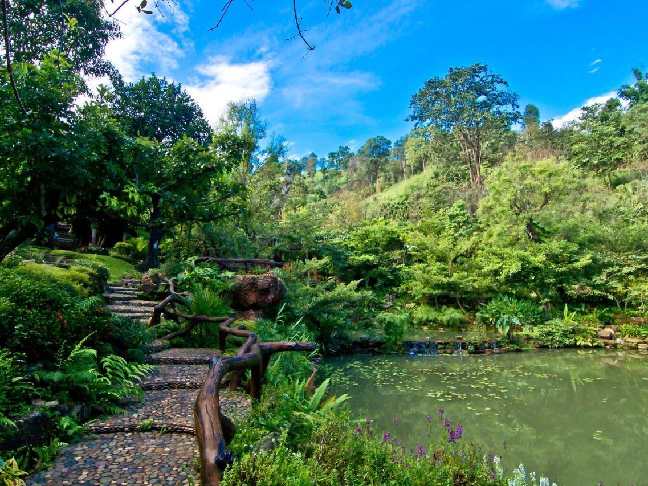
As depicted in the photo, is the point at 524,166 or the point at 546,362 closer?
the point at 546,362

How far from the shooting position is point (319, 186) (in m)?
35.7

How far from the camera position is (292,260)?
45.2ft

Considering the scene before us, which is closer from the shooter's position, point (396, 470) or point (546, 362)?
point (396, 470)

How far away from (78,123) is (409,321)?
1143 centimetres

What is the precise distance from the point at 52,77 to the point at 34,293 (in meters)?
2.35

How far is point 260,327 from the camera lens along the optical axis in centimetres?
600

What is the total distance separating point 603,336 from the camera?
1138 cm

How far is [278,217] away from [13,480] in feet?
45.5

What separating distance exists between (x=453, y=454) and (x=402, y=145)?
40.2 meters

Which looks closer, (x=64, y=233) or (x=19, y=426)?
(x=19, y=426)

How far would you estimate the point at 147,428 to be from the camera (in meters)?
3.00

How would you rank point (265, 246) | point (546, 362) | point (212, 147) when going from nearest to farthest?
1. point (212, 147)
2. point (546, 362)
3. point (265, 246)

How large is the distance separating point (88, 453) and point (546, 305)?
14.0 m

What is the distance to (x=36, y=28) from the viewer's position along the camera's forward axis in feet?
34.0

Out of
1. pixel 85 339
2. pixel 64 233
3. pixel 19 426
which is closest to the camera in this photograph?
pixel 19 426

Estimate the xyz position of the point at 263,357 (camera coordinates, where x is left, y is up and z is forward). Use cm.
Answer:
(53, -99, 334)

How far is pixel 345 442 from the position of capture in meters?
2.98

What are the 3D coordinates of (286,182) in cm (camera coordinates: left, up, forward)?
(165, 267, 1679)

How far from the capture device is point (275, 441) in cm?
276

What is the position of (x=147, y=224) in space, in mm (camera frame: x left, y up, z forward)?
(2366, 245, 5132)

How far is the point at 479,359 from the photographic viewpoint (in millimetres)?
9754

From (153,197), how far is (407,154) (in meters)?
31.5
